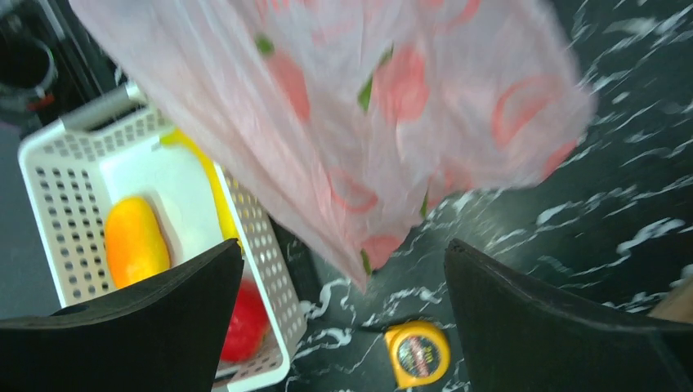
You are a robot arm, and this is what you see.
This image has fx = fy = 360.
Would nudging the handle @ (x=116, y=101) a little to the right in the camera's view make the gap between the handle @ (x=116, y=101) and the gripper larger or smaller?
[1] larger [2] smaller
[2] smaller
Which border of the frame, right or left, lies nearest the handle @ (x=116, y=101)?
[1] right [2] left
[2] left
